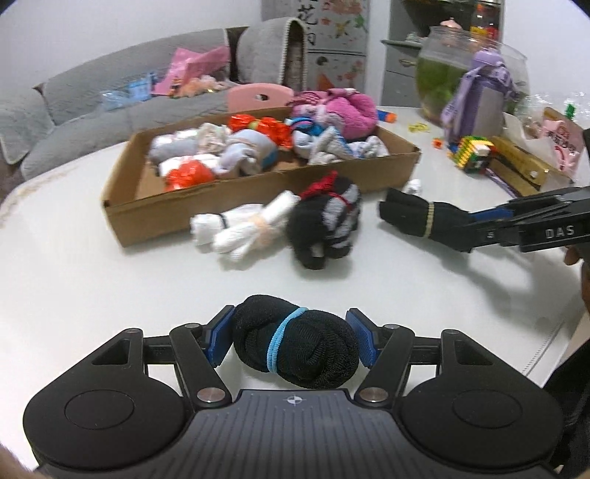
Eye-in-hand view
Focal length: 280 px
What depth does the camera see the surface at (371,37) at? Somewhere near 119 centimeters.
Determine whether the surface at (353,282) is positioned farther from the camera than the surface at (99,79). Yes or no? no
Is distance camera to the surface at (255,332) smaller than 7 centimeters? Yes or no? no
